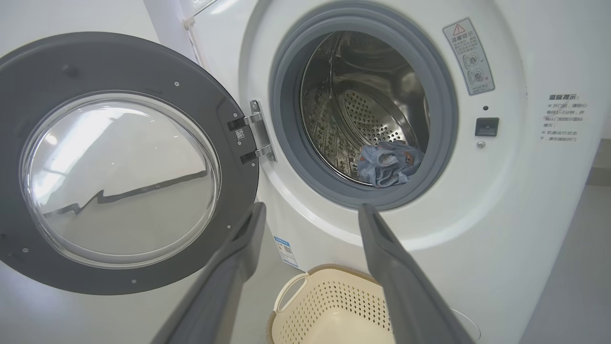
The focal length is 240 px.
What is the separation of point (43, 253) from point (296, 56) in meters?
0.497

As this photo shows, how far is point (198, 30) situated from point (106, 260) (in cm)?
45.3

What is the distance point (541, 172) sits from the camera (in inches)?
9.07

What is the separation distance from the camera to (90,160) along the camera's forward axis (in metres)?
0.332

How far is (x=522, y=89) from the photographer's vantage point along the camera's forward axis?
0.710ft

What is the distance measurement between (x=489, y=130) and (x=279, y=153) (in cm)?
36.0

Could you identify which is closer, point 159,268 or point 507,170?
point 507,170

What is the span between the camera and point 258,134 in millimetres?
485

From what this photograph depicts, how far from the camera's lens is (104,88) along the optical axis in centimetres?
33.3

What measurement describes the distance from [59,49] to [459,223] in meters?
0.603

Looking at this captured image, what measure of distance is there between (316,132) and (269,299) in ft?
1.587

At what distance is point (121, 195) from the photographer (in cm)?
35.9

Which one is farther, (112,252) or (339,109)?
(339,109)

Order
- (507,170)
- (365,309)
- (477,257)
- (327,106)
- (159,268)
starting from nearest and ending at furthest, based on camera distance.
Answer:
1. (507,170)
2. (477,257)
3. (159,268)
4. (365,309)
5. (327,106)

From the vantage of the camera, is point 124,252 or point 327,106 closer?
point 124,252

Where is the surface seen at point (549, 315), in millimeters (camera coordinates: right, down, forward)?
(334, 191, 288)

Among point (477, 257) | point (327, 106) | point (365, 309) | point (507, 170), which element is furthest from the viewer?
point (327, 106)

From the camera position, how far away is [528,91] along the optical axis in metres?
0.209

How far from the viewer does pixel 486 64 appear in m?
0.231

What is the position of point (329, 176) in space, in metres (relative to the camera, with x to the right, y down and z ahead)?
(0.059, 0.008, 0.499)

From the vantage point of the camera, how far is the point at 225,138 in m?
0.447

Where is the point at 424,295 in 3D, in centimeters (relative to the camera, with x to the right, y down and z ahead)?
(3.2, 3.2, 5.9)

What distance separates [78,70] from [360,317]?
27.22 inches
